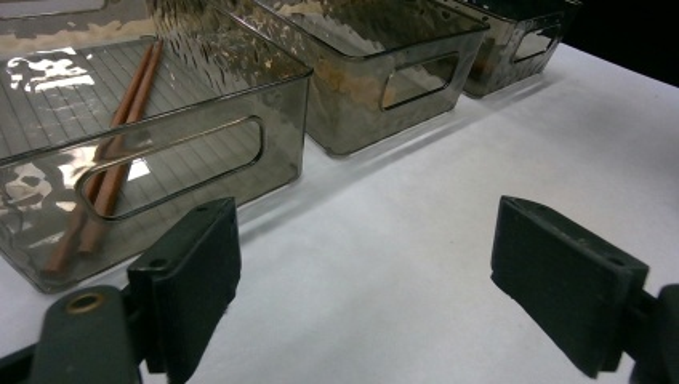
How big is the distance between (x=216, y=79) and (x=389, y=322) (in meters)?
0.225

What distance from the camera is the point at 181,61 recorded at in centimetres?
31.9

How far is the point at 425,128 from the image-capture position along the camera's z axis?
297mm

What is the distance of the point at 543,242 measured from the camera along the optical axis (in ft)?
0.255

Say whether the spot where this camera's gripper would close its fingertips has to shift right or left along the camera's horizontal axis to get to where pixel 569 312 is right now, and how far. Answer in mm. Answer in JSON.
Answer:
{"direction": "right", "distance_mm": 38}

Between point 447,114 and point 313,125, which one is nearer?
point 313,125

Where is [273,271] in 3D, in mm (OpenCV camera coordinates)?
(-34, 42, 181)

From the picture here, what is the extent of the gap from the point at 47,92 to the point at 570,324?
0.353 m

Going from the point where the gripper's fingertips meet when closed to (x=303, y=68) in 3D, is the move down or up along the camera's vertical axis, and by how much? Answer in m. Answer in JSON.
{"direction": "up", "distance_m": 0.074}

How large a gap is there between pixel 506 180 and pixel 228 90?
224 millimetres

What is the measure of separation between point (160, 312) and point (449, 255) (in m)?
0.172

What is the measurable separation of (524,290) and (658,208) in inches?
10.34

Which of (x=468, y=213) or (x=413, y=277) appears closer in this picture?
(x=413, y=277)

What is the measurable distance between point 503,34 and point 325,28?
0.211 meters

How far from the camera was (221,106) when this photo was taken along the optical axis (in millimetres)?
155

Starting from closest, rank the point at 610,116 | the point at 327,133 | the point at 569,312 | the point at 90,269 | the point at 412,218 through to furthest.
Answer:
the point at 569,312, the point at 90,269, the point at 412,218, the point at 327,133, the point at 610,116

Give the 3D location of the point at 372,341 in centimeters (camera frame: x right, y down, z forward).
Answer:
(1.6, 7.0, 16.1)

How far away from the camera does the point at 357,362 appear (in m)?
0.154

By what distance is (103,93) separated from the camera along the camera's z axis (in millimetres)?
274

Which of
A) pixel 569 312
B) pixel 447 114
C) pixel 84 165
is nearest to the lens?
pixel 569 312

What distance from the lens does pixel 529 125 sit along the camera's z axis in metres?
0.325

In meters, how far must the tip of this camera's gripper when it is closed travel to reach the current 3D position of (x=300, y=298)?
0.082

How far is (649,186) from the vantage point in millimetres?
279

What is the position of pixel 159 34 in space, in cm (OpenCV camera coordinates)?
(-17.7, -15.6, 34.1)

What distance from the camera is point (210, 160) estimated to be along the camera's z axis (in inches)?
9.06

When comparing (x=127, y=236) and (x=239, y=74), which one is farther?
(x=239, y=74)

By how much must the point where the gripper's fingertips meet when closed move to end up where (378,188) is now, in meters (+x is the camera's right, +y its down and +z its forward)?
(0.017, -0.009, 0.124)
